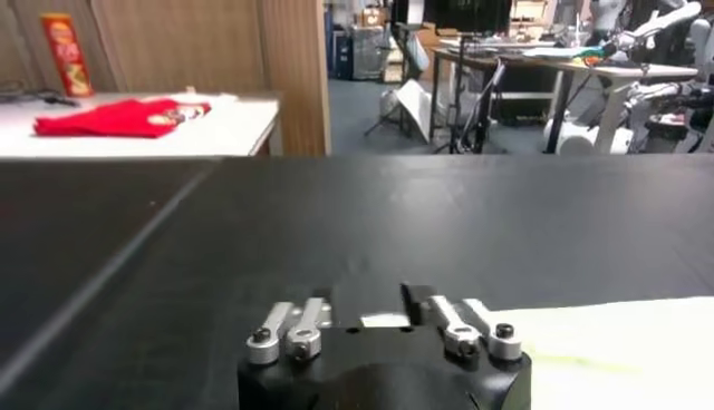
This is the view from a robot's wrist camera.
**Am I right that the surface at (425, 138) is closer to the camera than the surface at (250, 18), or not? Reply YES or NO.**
NO

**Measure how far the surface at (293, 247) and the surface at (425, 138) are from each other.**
roughly 303.9 centimetres

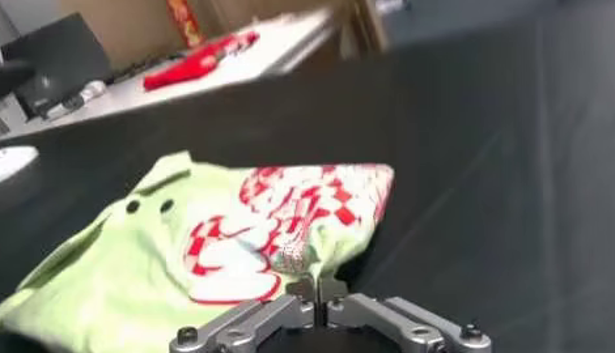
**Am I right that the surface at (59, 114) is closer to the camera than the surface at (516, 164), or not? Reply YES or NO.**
NO

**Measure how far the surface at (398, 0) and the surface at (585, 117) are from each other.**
roughly 460.8 centimetres

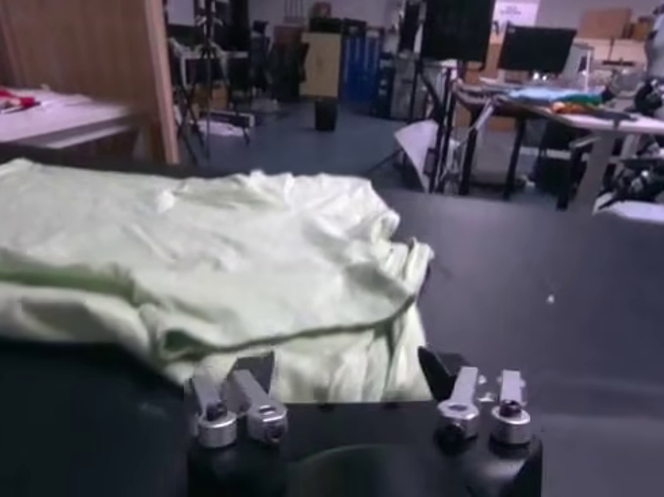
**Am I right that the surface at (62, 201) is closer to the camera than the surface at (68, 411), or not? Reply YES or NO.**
NO

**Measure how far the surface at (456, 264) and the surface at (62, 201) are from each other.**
roughly 42.0 centimetres

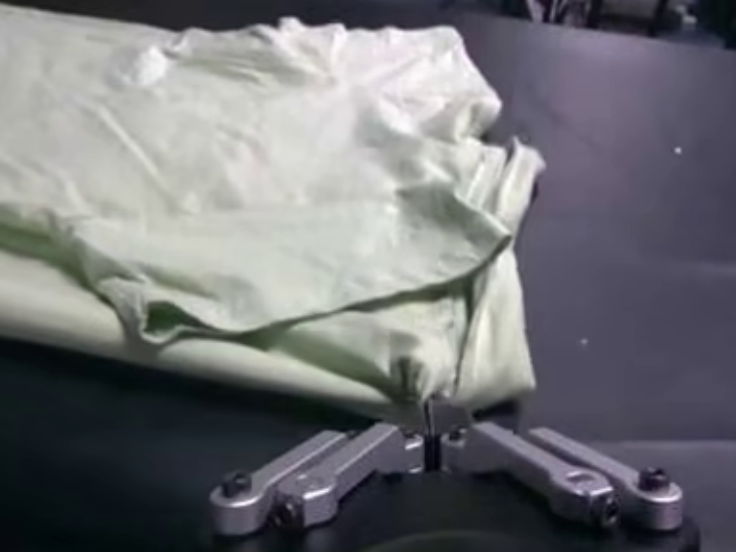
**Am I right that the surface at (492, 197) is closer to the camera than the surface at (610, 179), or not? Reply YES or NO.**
YES

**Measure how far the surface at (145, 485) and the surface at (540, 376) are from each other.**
roughly 16.2 centimetres

